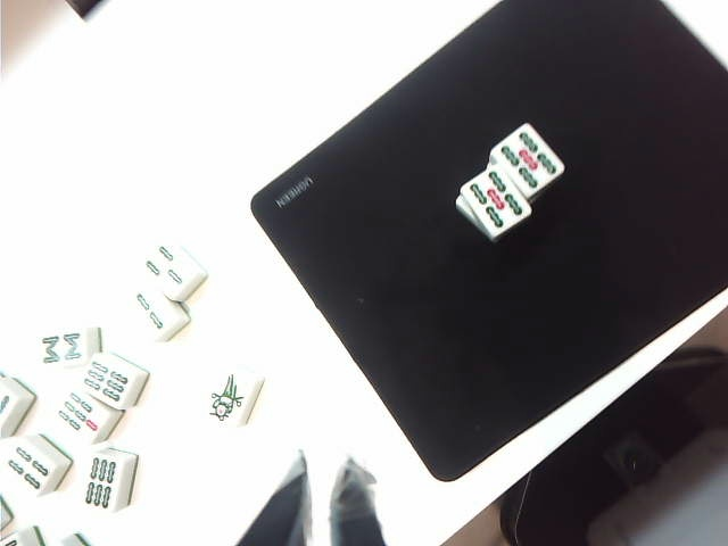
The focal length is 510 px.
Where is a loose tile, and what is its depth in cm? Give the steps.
Position in the image: (102, 387)
Edge pixels: (87, 367), (139, 393)
Size in the image = √((139 - 87)² + (393 - 367)²) = 58 px
Real size ≈ 4.8 cm
Distance from the camera = focal length × real size / size in the image = 510 × 4.8 / 58 = 42.2 cm
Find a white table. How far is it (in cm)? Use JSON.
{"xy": [171, 135], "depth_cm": 47.5}
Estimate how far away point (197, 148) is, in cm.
46.9
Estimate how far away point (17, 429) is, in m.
0.470
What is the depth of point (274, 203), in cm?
44.7
